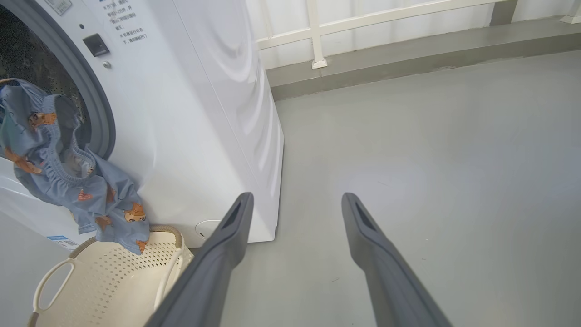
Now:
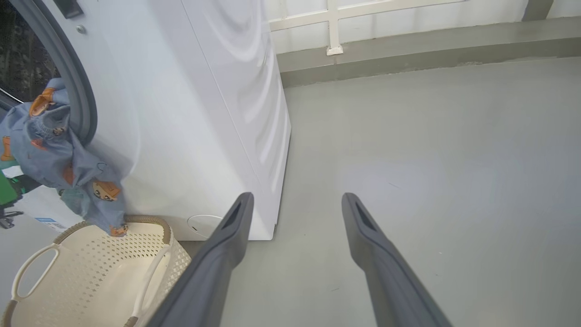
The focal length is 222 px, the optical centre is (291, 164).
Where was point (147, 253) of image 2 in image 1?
[156, 263]
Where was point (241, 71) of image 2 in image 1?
[238, 90]
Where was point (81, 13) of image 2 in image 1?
[107, 52]
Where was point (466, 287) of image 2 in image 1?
[449, 266]
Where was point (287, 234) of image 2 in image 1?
[287, 234]
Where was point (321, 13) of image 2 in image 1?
[304, 31]
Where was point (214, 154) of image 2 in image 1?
[220, 162]
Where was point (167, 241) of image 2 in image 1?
[178, 249]
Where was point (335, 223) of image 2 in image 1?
[330, 220]
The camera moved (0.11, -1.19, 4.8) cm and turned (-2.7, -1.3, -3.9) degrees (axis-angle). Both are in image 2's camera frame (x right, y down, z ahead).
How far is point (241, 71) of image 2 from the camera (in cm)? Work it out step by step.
Match in image 1: (238, 90)
Lens distortion: small
Corrected for the turn = (238, 90) rotated by (2.7, 1.3, 3.9) degrees = (248, 75)
Shift in x = 248 - 241 = 7 px, too small to triangulate
Depth by eye: about 34.2 cm
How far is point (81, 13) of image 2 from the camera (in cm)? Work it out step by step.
Match in image 1: (107, 52)
Lens distortion: too large to triangulate
Depth by eye: about 19.5 cm
